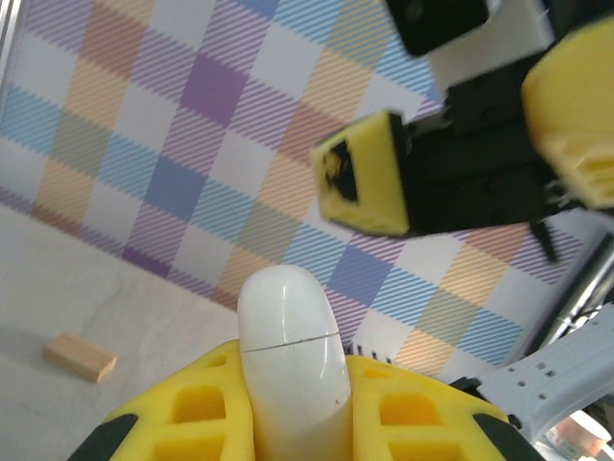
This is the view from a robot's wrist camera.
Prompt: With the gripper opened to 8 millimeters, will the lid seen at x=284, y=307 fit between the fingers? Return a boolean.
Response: false

